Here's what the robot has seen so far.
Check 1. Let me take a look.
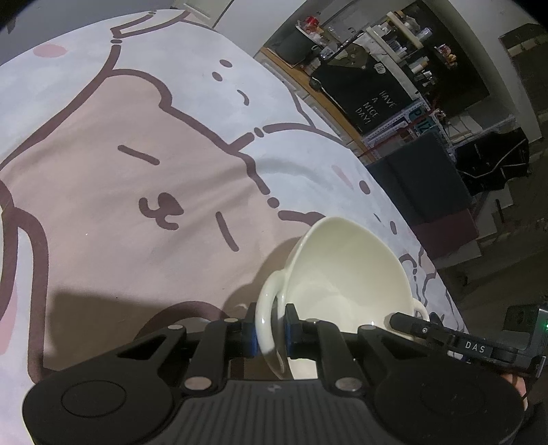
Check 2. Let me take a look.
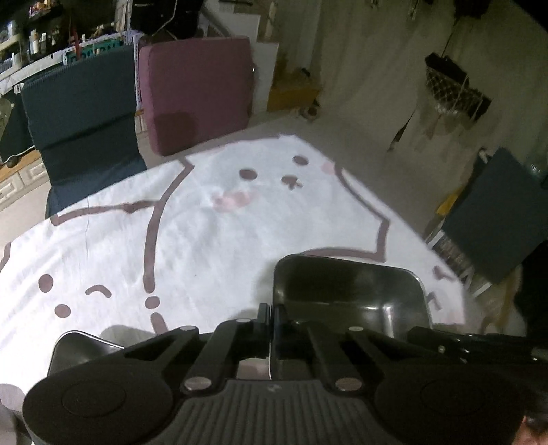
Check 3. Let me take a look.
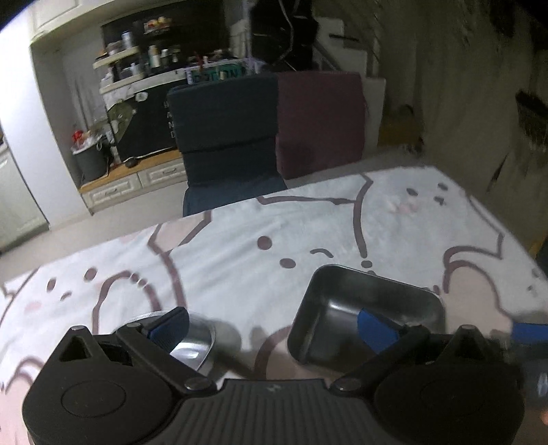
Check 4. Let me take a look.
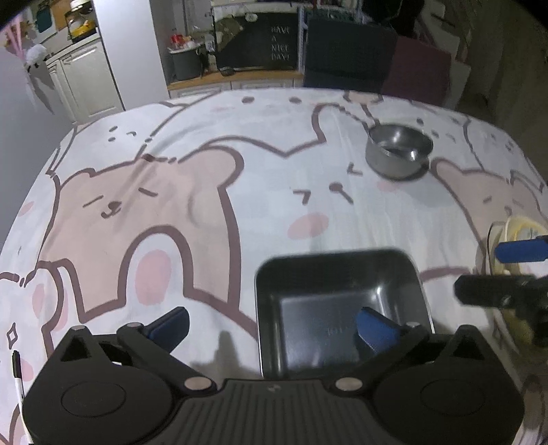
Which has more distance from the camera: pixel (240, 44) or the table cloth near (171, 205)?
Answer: Pixel (240, 44)
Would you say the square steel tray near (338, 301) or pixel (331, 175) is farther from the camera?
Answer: Pixel (331, 175)
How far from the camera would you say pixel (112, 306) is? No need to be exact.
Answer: 224 mm
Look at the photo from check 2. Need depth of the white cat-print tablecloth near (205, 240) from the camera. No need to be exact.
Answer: 249 mm
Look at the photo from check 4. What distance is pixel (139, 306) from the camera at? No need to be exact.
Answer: 225 mm
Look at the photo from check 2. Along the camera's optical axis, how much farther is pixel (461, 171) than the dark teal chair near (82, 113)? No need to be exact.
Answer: 980 mm
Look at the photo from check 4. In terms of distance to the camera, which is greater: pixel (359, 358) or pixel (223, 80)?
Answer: Pixel (223, 80)
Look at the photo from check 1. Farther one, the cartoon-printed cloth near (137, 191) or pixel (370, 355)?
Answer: The cartoon-printed cloth near (137, 191)
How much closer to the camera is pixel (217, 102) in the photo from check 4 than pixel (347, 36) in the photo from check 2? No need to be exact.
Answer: 1283 mm
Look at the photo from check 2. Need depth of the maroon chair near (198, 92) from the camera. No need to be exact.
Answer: 1365 mm
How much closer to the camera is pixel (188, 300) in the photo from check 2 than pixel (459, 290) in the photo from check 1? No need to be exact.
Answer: 2298 mm
